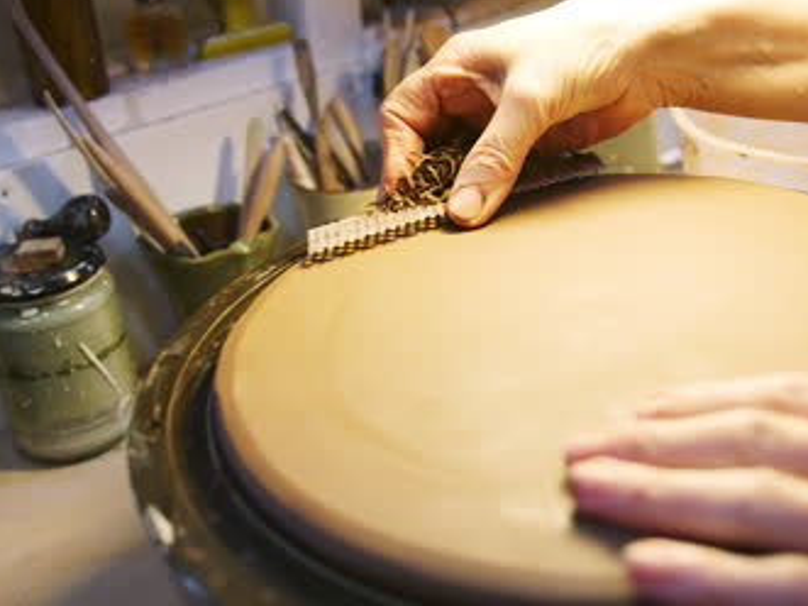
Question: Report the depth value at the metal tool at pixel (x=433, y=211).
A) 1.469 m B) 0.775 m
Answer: B

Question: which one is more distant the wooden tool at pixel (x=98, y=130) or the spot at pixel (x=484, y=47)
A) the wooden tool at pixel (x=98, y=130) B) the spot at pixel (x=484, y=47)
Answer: A

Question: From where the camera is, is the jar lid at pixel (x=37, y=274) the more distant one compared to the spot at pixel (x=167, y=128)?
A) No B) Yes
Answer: A

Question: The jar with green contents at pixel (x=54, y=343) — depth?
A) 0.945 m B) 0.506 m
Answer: A

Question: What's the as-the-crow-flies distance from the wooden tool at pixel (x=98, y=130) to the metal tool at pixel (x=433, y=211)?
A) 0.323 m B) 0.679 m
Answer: A

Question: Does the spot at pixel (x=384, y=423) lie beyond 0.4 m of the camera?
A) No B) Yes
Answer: B

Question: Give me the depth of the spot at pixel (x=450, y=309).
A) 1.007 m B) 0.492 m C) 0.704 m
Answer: C

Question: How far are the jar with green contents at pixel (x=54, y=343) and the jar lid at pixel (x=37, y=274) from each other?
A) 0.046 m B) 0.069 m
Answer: A

